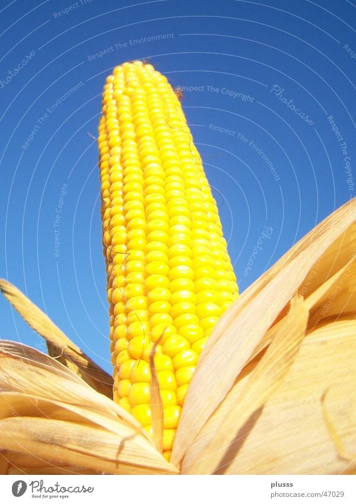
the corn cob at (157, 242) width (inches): 1.9
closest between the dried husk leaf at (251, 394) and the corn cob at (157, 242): dried husk leaf
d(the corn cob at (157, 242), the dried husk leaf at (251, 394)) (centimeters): 8.8
